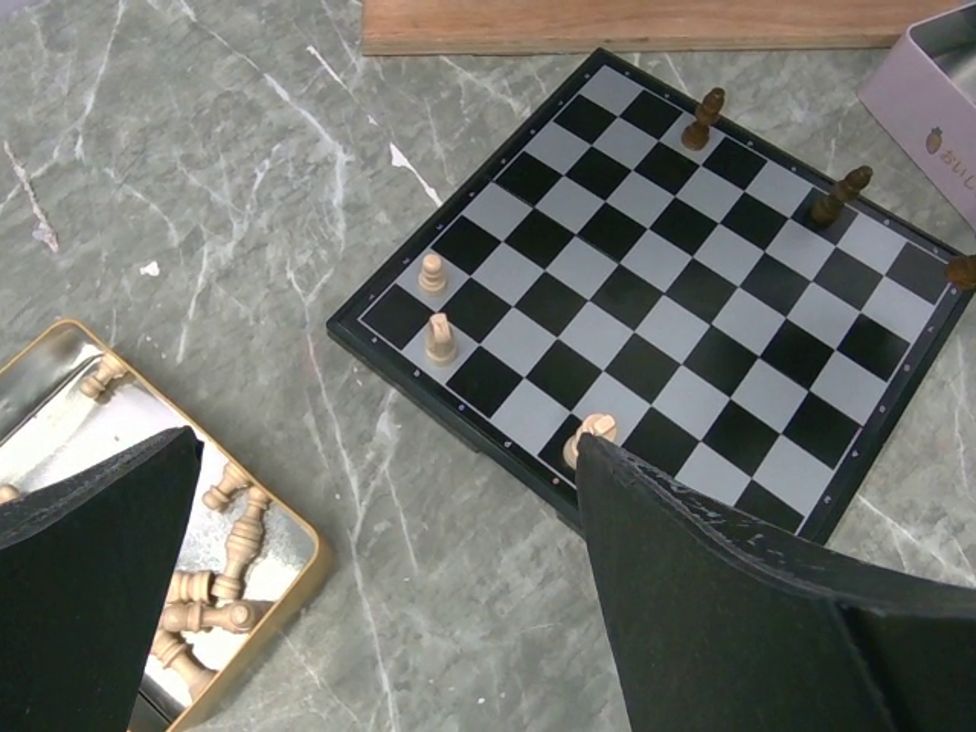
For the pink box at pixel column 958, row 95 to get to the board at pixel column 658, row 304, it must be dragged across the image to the left.
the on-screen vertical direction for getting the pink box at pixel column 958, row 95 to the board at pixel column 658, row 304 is down
